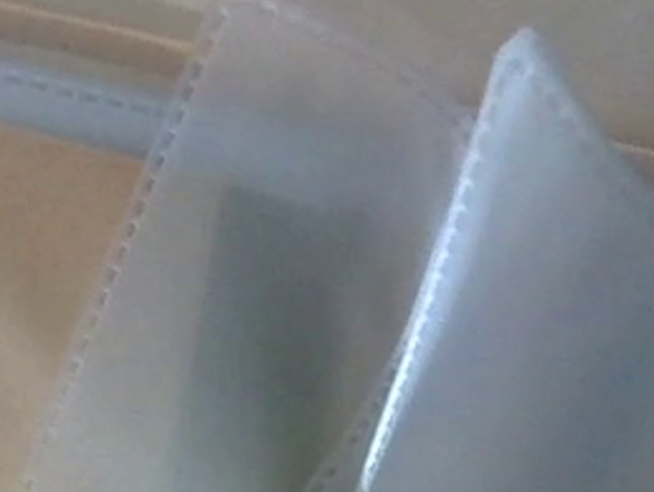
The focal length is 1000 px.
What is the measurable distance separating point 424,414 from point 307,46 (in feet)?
0.108

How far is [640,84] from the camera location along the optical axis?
0.264 feet

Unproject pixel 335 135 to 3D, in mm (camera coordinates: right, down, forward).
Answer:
(1, -9, 86)

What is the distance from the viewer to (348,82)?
0.086m

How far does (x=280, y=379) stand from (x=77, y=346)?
2.0 centimetres

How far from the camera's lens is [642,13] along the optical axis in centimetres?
8.0

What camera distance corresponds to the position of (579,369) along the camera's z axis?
7.6cm

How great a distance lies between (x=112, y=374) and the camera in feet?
0.300

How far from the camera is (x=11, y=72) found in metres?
0.096

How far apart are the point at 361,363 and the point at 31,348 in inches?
1.28

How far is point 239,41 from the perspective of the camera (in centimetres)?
8.9

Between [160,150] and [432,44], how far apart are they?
0.026 meters

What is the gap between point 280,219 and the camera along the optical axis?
0.086m

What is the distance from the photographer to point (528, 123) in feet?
0.267

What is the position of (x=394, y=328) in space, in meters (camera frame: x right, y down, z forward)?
(0.006, 0.007, 0.083)

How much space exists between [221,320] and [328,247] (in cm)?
1.1

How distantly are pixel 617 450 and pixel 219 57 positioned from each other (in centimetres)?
4.8

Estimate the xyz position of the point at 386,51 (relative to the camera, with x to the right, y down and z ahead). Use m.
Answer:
(0.005, -0.017, 0.086)
